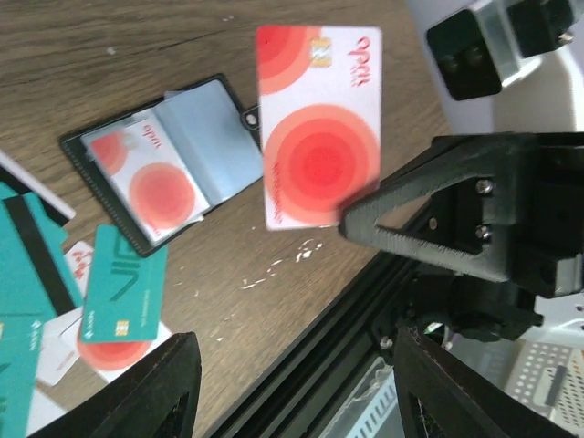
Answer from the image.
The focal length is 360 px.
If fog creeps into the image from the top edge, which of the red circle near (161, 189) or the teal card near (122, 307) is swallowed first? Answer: the red circle
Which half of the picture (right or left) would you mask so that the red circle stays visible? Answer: right
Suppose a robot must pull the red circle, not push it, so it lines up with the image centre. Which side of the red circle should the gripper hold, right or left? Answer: right
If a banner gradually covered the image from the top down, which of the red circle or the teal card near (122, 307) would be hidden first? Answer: the red circle
